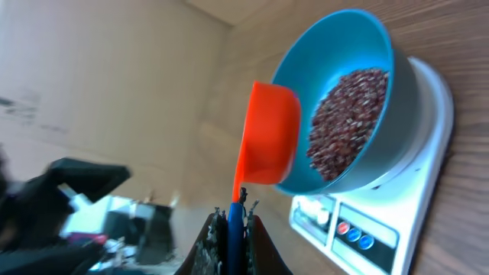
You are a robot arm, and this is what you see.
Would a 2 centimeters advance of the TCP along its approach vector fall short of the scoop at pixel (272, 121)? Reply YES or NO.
YES.
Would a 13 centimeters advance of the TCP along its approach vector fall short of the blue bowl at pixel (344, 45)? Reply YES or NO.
YES.
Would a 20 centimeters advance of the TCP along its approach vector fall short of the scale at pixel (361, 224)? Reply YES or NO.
NO.
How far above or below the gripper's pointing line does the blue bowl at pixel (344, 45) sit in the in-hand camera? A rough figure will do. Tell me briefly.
Estimate: 5 centimeters up.
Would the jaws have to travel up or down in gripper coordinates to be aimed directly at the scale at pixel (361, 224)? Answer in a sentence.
Go down.
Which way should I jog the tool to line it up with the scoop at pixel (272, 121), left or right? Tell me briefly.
Confirmed: right.
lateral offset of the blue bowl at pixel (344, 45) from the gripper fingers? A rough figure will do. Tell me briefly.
Approximately 10 centimeters to the right.
